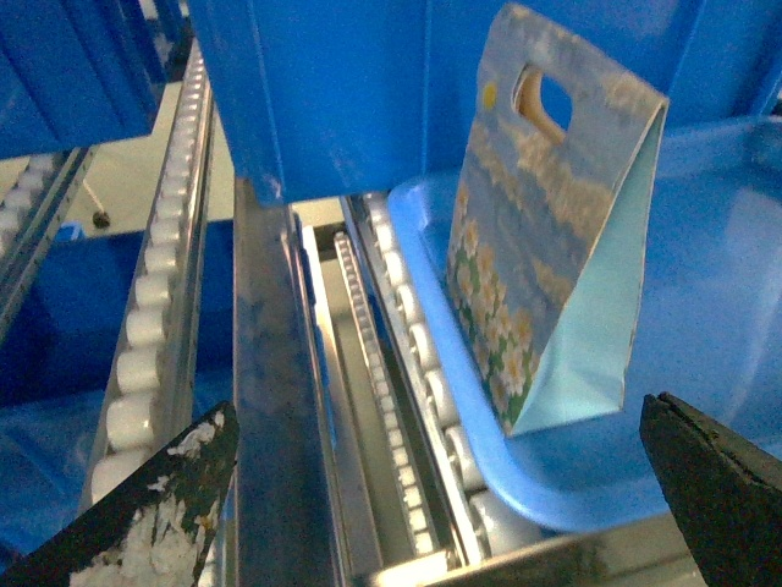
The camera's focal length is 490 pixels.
- the shallow blue tray at (489, 471) forward distance from tips along the gripper's pointing direction: 57mm.
- the flower gift bag at (538, 243) forward distance from tips along the gripper's pointing direction: 101mm.
- sideways alignment to the shallow blue tray at (489, 471): 25mm to the right.
- wrist cam up-down from the gripper axis to the shallow blue tray at (489, 471): 87mm down.
- the flower gift bag at (538, 243) lateral side relative to the gripper: Right.
